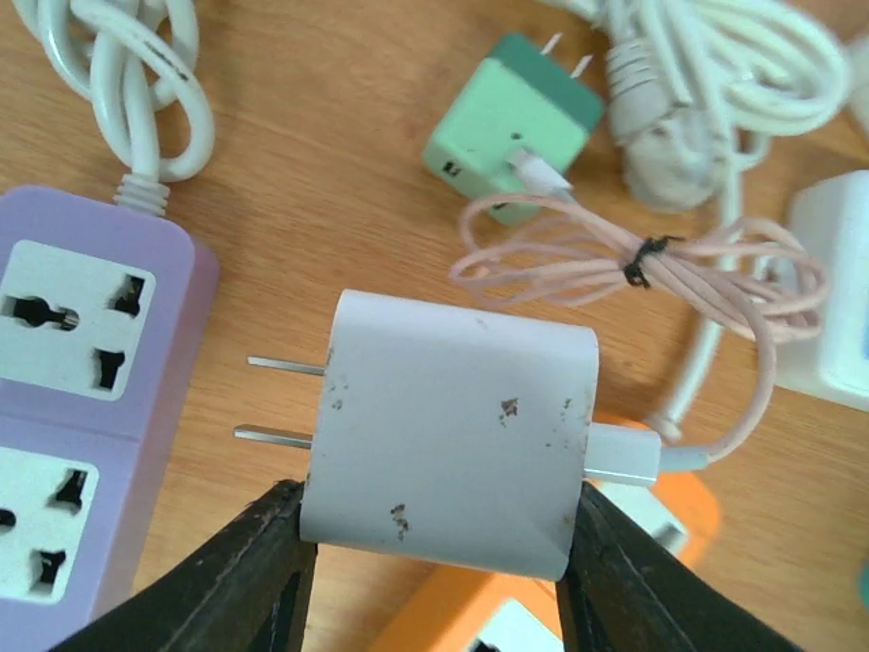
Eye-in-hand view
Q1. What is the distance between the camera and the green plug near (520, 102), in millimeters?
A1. approx. 161 mm

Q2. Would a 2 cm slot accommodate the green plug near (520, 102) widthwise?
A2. no

